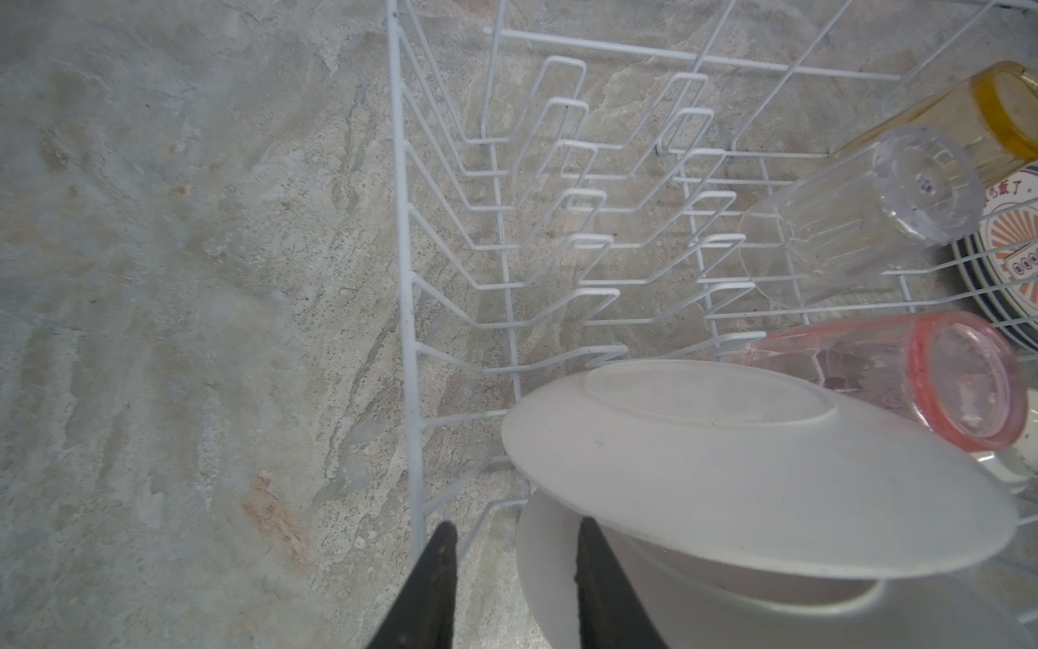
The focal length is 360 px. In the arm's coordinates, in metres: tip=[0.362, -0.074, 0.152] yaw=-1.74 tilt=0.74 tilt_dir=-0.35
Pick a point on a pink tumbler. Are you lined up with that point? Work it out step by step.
Pink tumbler: at (931, 366)
Going straight down, the gripper lands at: (471, 480)
Offset right in the image ~ 0.210 m
Offset up in the image ~ 0.053 m
Image right, in the arm's axes = (cos(yaw), sin(yaw)) = (cos(-1.74), sin(-1.74)) = (-0.168, -0.986)
Image up, in the arm's axes = (-sin(yaw), cos(yaw)) = (0.986, -0.168)
Move = offset right * image right + offset up * image up = 0.210 * (-0.168, -0.986) + 0.053 * (0.986, -0.168) = (0.017, -0.216) m
Goal = tip + move = (0.362, -0.074) + (0.017, -0.216) = (0.379, -0.290) m
Distance to move = sqrt(0.017**2 + (-0.216)**2) = 0.217 m
Lined up (within 0.02 m)? 0.217 >= 0.02, so no
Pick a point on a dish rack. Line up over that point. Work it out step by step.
Dish rack: at (571, 199)
Going straight down, the gripper lands at: (471, 480)
Offset right in the image ~ 0.074 m
Offset up in the image ~ 0.191 m
Image right, in the arm's axes = (cos(yaw), sin(yaw)) = (cos(-1.74), sin(-1.74)) = (-0.168, -0.986)
Image up, in the arm's axes = (-sin(yaw), cos(yaw)) = (0.986, -0.168)
Move = offset right * image right + offset up * image up = 0.074 * (-0.168, -0.986) + 0.191 * (0.986, -0.168) = (0.176, -0.105) m
Goal = tip + move = (0.362, -0.074) + (0.176, -0.105) = (0.538, -0.179) m
Distance to move = sqrt(0.176**2 + (-0.105)**2) = 0.205 m
Lined up before moving (within 0.02 m)? 0.205 >= 0.02, so no
